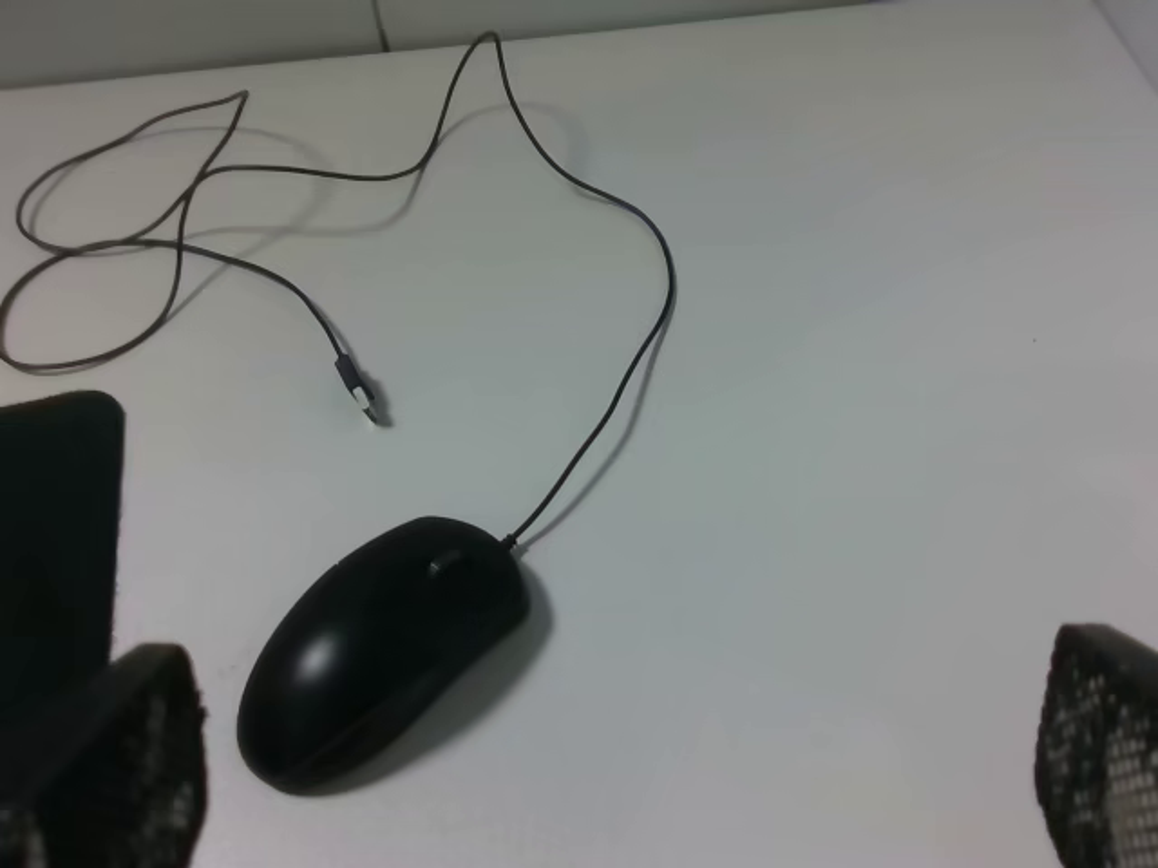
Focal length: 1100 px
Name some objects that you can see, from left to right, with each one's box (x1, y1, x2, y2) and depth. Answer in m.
- black mouse pad: [0, 392, 125, 723]; 0.466 m
- black computer mouse: [237, 517, 530, 792]; 0.371 m

